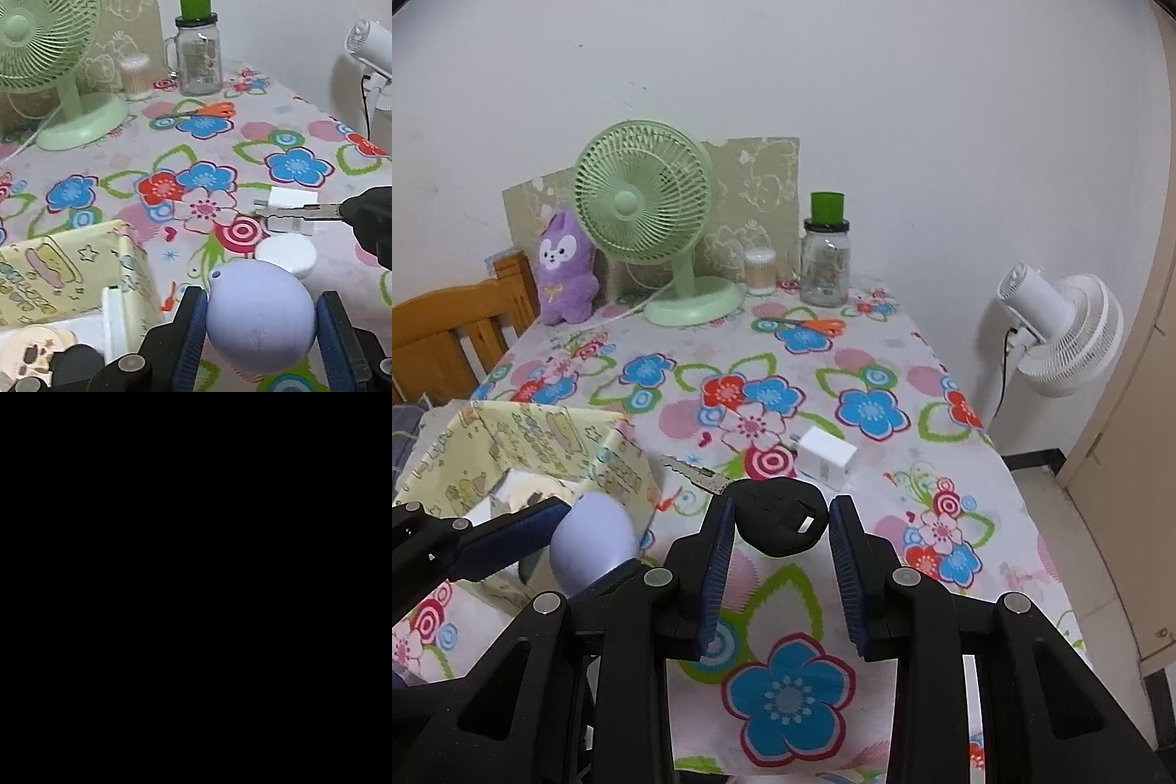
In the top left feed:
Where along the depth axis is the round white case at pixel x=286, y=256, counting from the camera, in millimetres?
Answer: 293 millimetres
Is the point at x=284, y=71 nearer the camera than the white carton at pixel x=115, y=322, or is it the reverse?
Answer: the white carton at pixel x=115, y=322
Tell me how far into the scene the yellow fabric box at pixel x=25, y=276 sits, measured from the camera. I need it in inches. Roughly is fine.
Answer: 10 inches
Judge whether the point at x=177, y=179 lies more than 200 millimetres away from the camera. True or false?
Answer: true
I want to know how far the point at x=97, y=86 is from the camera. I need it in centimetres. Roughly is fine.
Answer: 67 centimetres
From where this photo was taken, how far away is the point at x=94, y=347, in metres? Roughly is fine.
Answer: 0.26 metres
